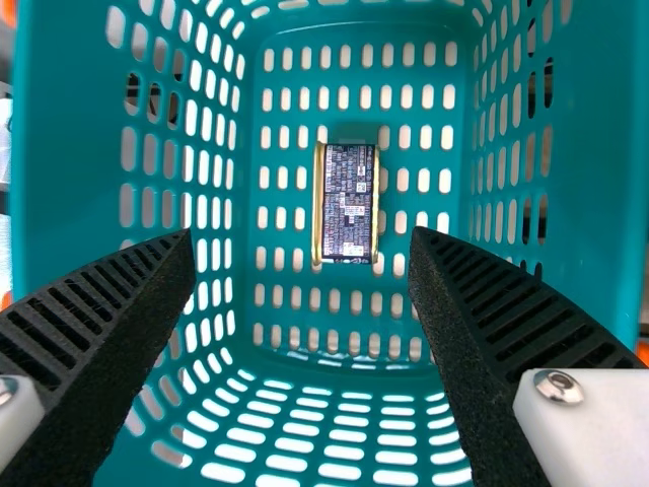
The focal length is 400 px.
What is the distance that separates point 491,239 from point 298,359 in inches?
8.01

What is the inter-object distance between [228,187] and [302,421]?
7.80 inches

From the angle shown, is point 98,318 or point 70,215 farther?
point 70,215

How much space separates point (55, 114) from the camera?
19.0 centimetres

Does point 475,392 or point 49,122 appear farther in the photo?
point 49,122

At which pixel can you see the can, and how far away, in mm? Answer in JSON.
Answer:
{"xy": [348, 202], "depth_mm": 302}

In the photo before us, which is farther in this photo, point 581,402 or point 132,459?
point 132,459

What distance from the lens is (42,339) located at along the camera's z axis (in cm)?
8.3

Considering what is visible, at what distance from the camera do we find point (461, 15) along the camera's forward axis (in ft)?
1.036

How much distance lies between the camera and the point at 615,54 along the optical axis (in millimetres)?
146

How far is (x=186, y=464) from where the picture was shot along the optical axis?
24.5 centimetres

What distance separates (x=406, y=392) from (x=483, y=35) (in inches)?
11.44

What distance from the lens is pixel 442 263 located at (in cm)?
11.2

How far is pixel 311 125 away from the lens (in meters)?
0.362

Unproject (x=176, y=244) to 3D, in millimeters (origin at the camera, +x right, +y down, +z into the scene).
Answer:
(-46, 2, 123)

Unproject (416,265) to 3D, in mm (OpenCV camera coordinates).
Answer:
(29, 9, 127)

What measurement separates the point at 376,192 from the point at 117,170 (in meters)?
0.176

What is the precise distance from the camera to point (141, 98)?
0.243 metres
